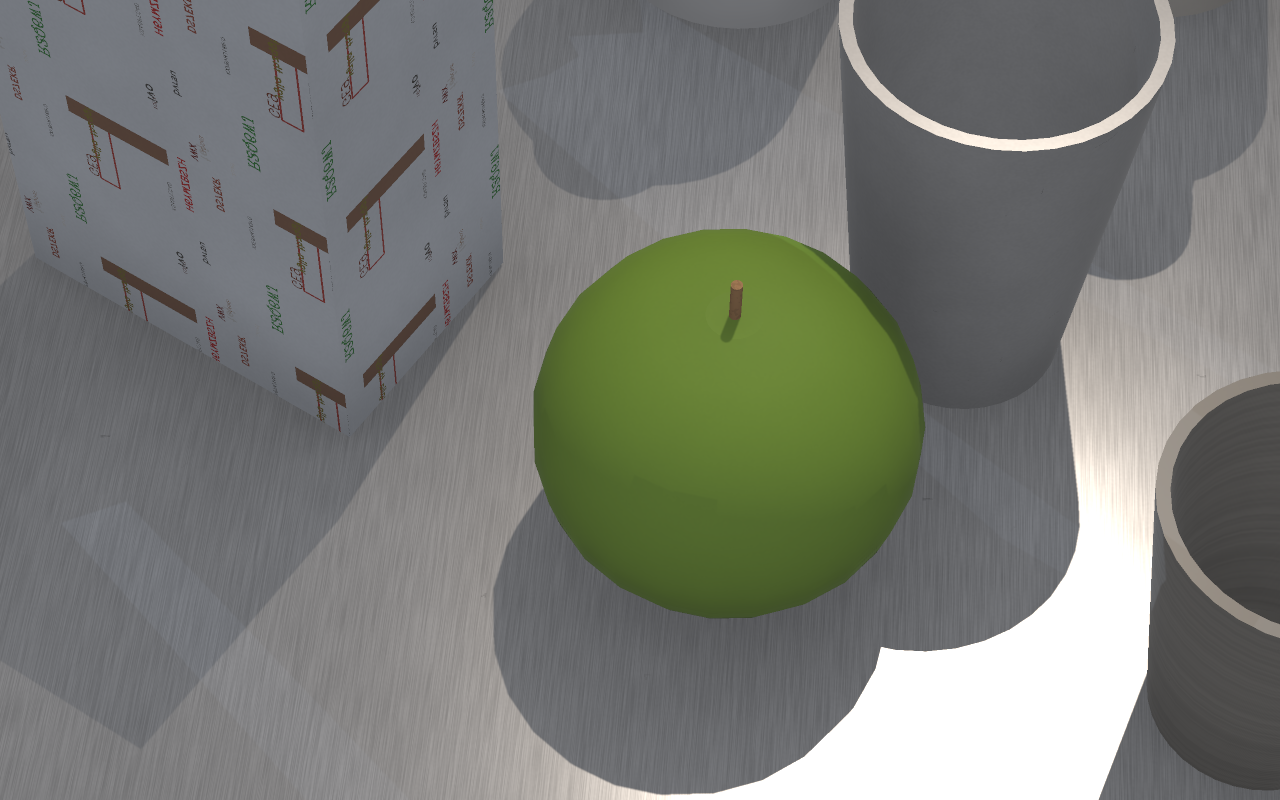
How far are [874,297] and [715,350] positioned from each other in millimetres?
46

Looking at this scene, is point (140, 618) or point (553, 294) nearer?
point (140, 618)

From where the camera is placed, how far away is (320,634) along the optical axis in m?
0.652

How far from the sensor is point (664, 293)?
24.13 inches

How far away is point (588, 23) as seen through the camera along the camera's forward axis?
0.758 m

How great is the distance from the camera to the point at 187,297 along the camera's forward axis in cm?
67.9

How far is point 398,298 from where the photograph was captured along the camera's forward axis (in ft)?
2.194

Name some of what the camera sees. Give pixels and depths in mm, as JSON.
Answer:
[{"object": "cup", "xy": [982, 205], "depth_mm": 616}]

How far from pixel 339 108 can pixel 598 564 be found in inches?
4.40

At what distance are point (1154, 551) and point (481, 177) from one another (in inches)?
7.09

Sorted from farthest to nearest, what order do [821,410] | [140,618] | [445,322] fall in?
[445,322] > [140,618] > [821,410]

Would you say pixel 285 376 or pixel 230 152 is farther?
pixel 285 376

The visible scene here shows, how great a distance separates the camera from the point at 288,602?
2.155 feet

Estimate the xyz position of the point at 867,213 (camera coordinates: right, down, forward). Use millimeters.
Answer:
(50, -41, 645)

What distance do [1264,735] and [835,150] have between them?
19.9 cm

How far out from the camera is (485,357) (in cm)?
69.7

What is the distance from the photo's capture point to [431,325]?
0.692 m

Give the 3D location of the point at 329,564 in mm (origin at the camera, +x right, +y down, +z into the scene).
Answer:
(-69, 37, 663)
